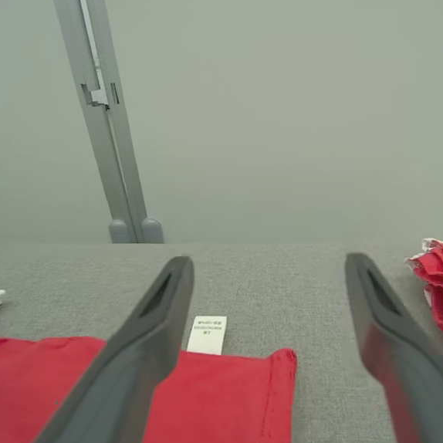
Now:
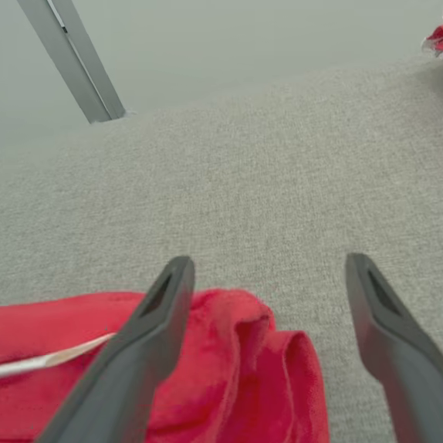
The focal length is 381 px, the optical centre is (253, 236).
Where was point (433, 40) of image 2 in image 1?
[412, 263]
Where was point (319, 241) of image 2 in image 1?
[309, 429]
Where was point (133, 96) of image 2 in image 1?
[157, 207]
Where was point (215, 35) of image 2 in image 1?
[240, 176]
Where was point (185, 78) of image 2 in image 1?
[206, 203]
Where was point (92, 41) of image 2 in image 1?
[136, 159]
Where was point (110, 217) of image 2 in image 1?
hidden
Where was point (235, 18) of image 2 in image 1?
[260, 167]
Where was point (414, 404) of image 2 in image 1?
on the gripper
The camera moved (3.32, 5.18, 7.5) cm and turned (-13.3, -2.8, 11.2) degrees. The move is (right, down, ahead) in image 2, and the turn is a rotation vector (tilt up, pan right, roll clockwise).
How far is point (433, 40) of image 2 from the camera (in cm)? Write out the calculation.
In image 1: (412, 263)
Lens distortion: small
Without the rotation = (412, 263) rotated by (13.3, 2.8, -11.2) degrees = (431, 139)
Shift in y = 139 − 40 = 99 px
Pixels from centre = 139 − 236 = -97 px
Depth = (focal length × move down − pixels from centre × move ahead) / shift = (381 × 5.18 − (-97) × 7.5) / 99 = (1973.58 − (-727.5)) / 99 = 2701.08 / 99 = 27.3 cm
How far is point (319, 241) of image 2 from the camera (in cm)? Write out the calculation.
In image 1: (309, 429)
Lens distortion: small
Without the rotation = (309, 429) rotated by (13.3, 2.8, -11.2) degrees = (349, 315)
Shift in y = 315 − 241 = 74 px
Pixels from centre = 315 − 236 = 79 px
Depth = (focal length × move down − pixels from centre × move ahead) / shift = (381 × 5.18 − 79 × 7.5) / 74 = (1973.58 − 592.5) / 74 = 1381.08 / 74 = 18.7 cm
